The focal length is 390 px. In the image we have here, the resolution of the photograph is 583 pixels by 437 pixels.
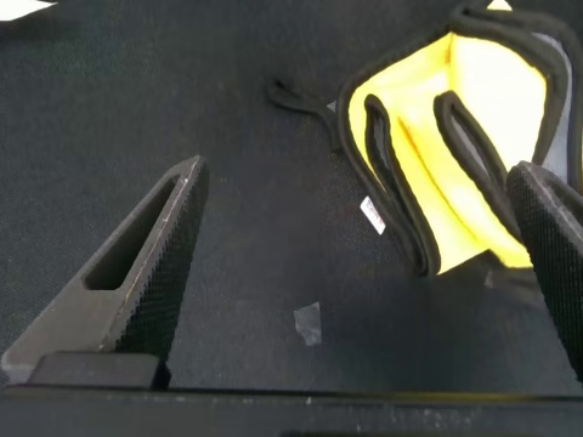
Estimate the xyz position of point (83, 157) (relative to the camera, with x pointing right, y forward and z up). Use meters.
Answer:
(-0.130, 0.252, 0.039)

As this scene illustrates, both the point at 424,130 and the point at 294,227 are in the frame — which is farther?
the point at 294,227

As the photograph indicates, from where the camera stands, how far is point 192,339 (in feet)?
0.82

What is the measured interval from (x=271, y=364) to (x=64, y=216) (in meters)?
0.16

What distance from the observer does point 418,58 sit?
0.25 m

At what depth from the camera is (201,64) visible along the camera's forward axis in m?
0.26

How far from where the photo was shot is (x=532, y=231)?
10.9 centimetres

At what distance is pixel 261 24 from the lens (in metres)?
0.27

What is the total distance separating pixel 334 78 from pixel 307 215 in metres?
0.10

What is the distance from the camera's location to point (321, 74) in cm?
26.6

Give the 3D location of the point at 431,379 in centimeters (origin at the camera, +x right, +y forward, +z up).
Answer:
(9.5, 26.0, -10.9)

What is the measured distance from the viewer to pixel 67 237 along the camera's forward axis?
247 mm

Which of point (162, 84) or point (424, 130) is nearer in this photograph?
point (424, 130)

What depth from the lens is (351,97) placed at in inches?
10.09

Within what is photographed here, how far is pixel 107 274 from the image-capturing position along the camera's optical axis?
9.0 cm

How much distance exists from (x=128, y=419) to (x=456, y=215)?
21.8cm

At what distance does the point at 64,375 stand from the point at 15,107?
0.809 ft

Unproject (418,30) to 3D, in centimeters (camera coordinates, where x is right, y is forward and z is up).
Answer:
(9.1, 27.3, 13.4)

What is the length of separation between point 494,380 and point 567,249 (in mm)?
215

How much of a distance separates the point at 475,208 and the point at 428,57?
0.10 metres
